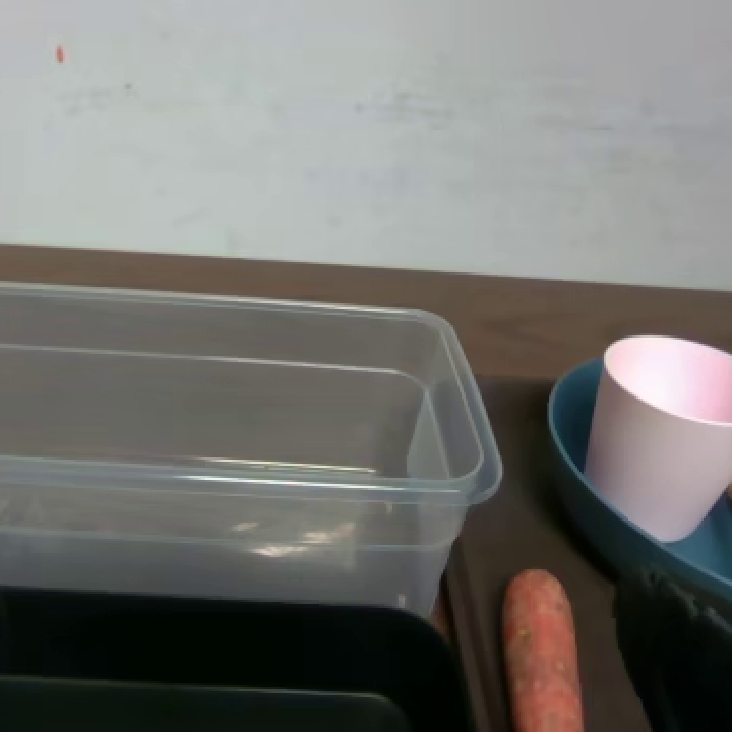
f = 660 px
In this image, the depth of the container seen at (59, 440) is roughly 14 in.
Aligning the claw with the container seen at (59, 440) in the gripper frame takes 5 in left and 5 in down.
